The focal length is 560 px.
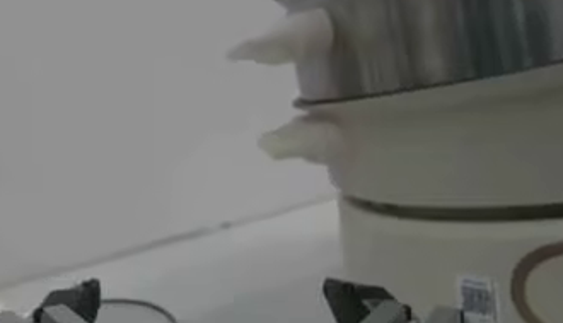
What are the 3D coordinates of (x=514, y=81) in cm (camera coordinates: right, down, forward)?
(9.0, -3.2, 24.1)

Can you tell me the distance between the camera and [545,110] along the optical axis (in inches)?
9.64

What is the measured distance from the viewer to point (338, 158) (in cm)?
31.9

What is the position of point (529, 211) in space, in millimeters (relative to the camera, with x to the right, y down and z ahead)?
(102, 21, 259)

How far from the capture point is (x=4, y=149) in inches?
25.45

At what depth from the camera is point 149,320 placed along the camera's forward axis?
47.4 centimetres

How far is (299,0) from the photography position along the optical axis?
0.31 meters

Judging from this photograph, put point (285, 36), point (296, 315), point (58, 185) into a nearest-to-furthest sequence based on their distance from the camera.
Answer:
point (285, 36) → point (296, 315) → point (58, 185)

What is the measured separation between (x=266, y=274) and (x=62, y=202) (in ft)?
0.99

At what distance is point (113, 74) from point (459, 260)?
1.639 feet

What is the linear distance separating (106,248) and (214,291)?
0.780 feet

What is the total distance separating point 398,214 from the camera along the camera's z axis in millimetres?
308

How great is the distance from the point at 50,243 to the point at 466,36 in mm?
584

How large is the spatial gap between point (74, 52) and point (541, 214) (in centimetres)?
54.9

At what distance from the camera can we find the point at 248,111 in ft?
2.29

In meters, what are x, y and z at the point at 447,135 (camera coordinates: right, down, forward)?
(0.071, -0.011, 0.265)

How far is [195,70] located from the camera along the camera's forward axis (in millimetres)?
679

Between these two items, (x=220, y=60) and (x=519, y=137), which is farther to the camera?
(x=220, y=60)

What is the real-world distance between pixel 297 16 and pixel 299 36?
12 millimetres

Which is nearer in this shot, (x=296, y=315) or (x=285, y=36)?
(x=285, y=36)

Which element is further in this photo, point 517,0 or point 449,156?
point 449,156

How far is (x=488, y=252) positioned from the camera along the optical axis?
0.27 meters

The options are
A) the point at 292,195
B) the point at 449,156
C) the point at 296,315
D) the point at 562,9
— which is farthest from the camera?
the point at 292,195
